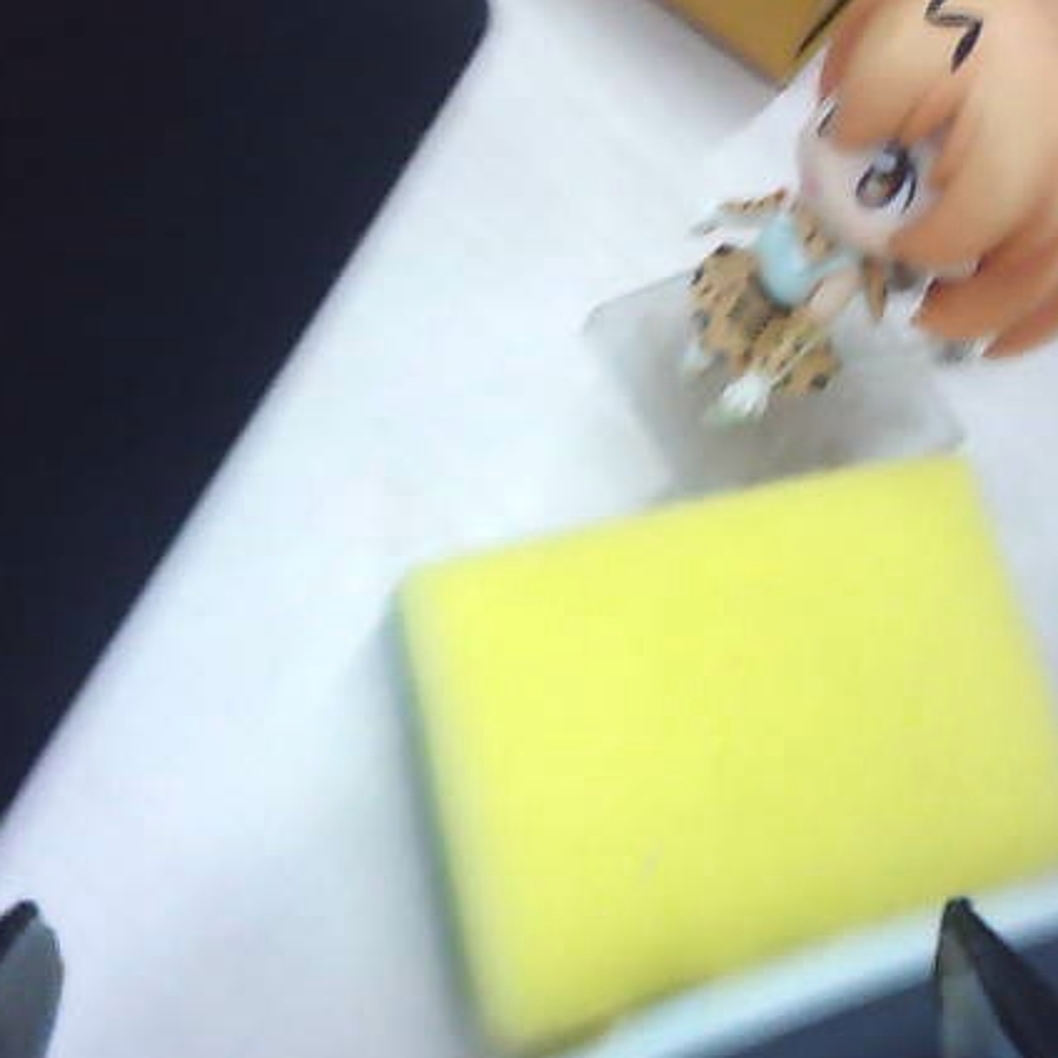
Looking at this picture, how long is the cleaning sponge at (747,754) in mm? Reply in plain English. It's 103 millimetres long.
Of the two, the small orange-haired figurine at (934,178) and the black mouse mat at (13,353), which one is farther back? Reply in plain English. The black mouse mat, it's more distant.
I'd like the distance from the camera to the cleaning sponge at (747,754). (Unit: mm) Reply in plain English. Roughly 173 millimetres.
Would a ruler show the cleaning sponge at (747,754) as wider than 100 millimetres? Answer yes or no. No
